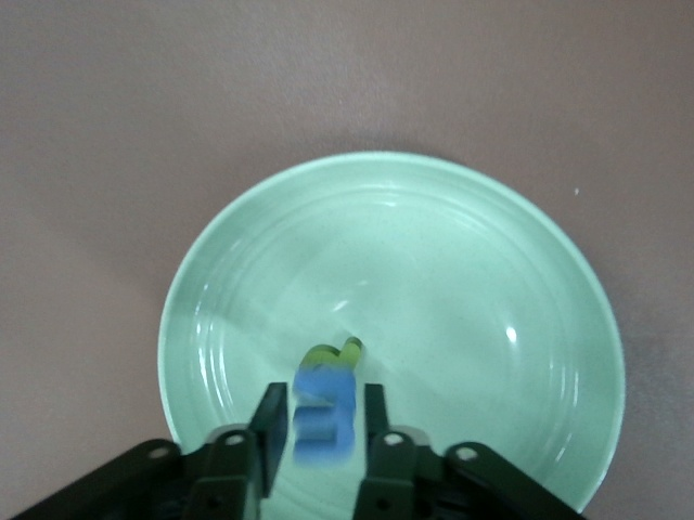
Checking: how far is the surface at (92,328) from my camera right now? A rough figure will do.
=> Approximately 223 millimeters
Not the pixel distance, the real one: how far is the surface at (274,155) from the surface at (490,385)? A rough figure will do.
=> Approximately 145 millimeters
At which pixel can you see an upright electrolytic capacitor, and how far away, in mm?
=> I can't see the upright electrolytic capacitor here.
Where in the image do you see a pale mint-green plate, and how far from the camera (in mm)?
=> (521,270), 178 millimeters
